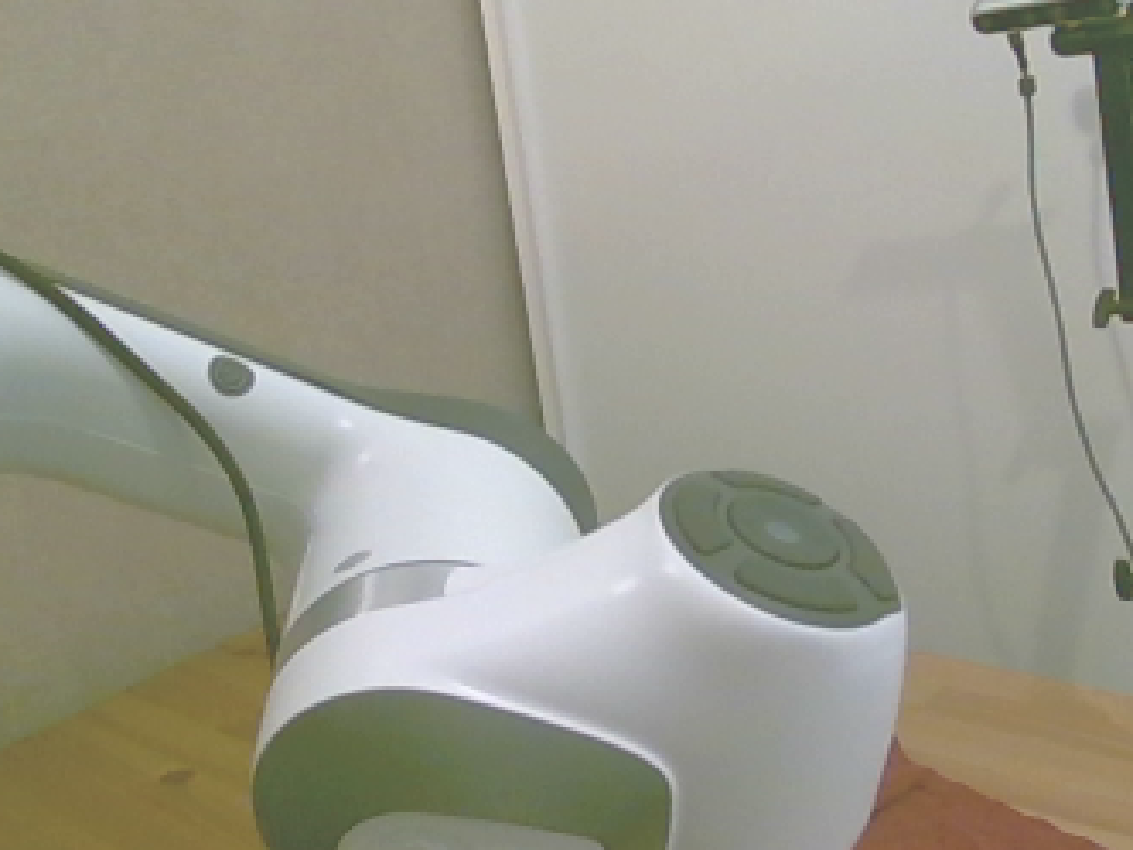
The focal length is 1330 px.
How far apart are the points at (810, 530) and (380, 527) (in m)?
0.127
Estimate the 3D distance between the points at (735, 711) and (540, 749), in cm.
5.0
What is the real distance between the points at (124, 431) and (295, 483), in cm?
5.5
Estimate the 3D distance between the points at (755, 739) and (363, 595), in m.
0.113
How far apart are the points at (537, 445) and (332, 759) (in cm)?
14.7
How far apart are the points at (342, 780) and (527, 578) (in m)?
0.069
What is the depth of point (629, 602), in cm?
34.1
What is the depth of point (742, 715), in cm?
33.9
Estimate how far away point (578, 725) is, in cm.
33.8
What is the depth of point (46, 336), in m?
0.379
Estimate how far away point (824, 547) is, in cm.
35.8
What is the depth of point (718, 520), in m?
0.351
